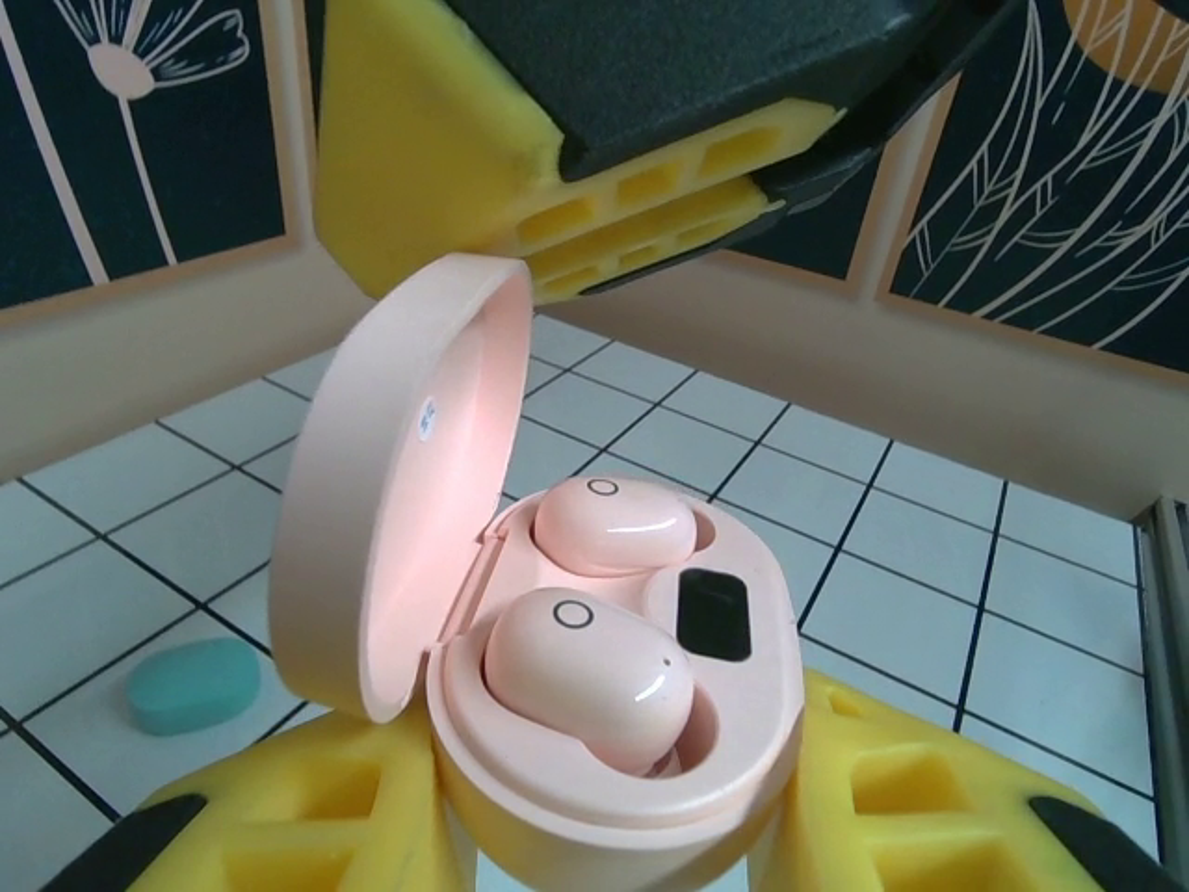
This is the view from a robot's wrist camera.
How wide do my fingers need to spread to hold the seated pink earbud at (576, 664) (cm)?
Answer: Around 1.3 centimetres.
Based on this photo, what's the distance between the pink charging case at (398, 571) and the seated pink earbud at (576, 664) (cm)?
Answer: Around 2.3 centimetres.
How much distance separates the camera from the pink charging case (cm)?
Answer: Around 7.8 centimetres.
Quick one: depth of the seated pink earbud at (576, 664) (cm)?
Answer: Around 6.8 centimetres.
